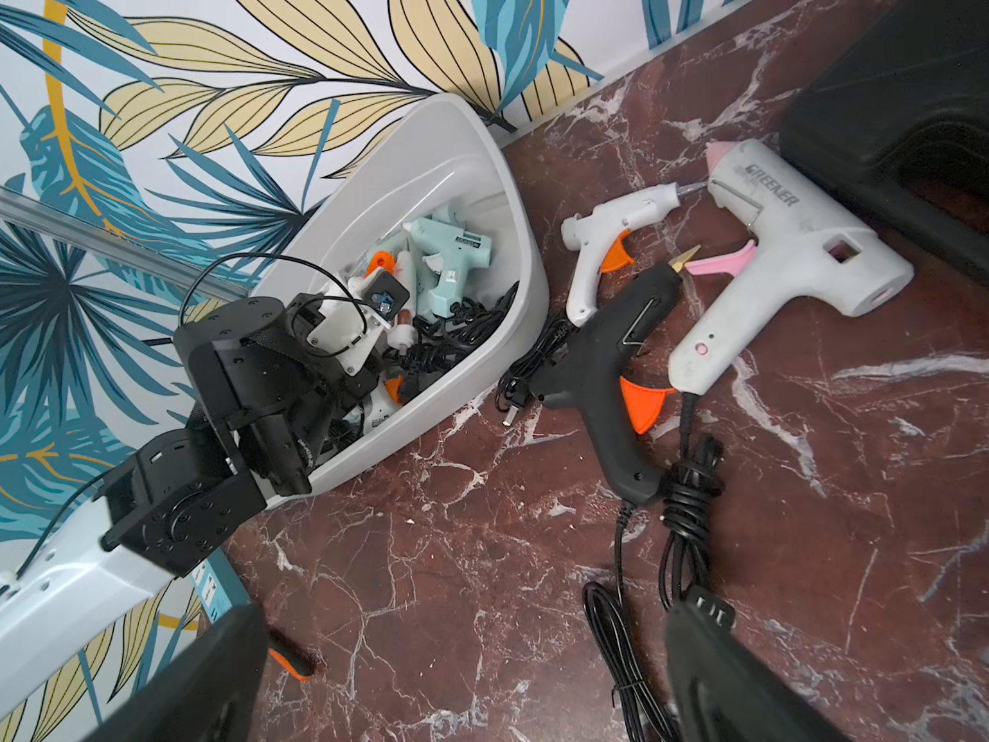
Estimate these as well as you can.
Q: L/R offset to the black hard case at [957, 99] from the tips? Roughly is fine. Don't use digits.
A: ten inches to the right
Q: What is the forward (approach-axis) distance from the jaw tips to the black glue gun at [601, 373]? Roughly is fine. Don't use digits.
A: ten inches
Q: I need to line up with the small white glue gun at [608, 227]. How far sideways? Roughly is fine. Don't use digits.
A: five inches to the right
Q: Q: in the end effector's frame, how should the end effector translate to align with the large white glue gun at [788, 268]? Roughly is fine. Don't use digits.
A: nine inches to the right, then one inch up
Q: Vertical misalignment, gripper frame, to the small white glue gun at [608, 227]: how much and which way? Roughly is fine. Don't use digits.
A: one inch up
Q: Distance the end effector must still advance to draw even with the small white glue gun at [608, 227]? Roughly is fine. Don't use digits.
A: fourteen inches
